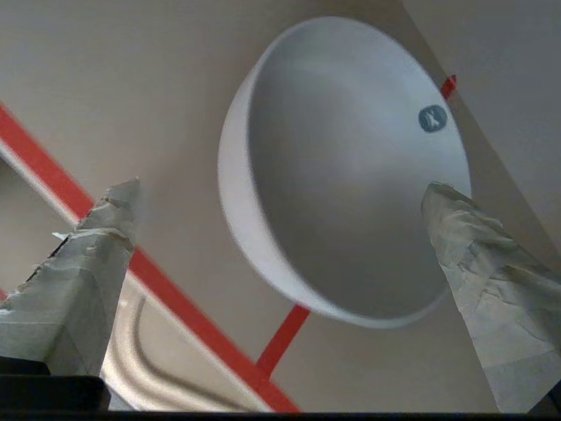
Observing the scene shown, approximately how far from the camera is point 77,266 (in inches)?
3.32

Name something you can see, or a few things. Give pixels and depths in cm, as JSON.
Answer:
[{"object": "dish", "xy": [347, 175], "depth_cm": 18.2}]

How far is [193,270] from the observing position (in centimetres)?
16.0

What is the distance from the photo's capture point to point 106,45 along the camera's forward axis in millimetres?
147

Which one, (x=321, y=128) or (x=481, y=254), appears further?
(x=321, y=128)

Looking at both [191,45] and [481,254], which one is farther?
[191,45]

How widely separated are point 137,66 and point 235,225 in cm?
8.0

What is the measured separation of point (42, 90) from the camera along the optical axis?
134 millimetres

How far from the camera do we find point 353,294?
140mm

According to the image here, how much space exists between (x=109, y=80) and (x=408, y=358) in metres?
0.212

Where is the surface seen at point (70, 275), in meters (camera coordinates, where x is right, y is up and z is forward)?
(-0.047, -0.014, 0.082)

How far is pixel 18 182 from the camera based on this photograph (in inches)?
18.86

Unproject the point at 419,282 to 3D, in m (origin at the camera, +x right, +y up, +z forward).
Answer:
(0.055, -0.028, 0.154)

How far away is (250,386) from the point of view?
170 mm

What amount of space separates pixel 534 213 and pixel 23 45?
1.170 feet

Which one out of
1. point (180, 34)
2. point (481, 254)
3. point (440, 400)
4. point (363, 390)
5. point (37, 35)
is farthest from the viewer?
point (440, 400)

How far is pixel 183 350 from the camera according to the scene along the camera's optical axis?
0.802 feet
